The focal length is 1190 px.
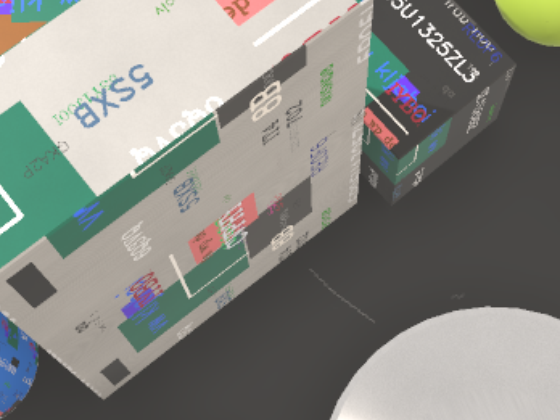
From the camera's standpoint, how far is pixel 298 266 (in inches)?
22.95

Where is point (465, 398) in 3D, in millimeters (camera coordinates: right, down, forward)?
(87, 89, 556)

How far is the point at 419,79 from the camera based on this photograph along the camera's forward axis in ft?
1.765

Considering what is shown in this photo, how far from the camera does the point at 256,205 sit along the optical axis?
18.98 inches

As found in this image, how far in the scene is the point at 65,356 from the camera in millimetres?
472

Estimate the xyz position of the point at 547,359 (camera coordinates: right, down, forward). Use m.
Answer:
(0.125, 0.070, 0.550)

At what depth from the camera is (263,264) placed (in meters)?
0.564

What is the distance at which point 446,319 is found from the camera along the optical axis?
0.548 m

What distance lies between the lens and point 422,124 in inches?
20.91

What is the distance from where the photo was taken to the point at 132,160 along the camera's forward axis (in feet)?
1.219

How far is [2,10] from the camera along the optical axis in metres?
0.613
